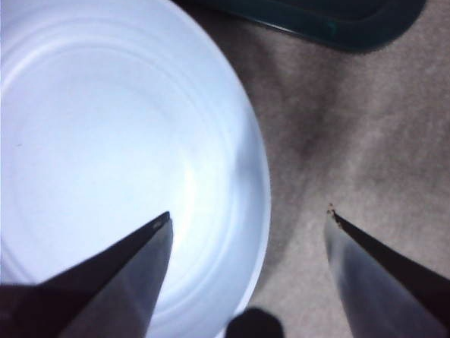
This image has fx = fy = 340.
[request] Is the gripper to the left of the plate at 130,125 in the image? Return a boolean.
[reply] false
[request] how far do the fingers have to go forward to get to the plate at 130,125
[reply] 7 centimeters ahead.
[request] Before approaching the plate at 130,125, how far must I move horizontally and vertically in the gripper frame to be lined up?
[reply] Shift 6 centimeters to the left and 2 centimeters up.
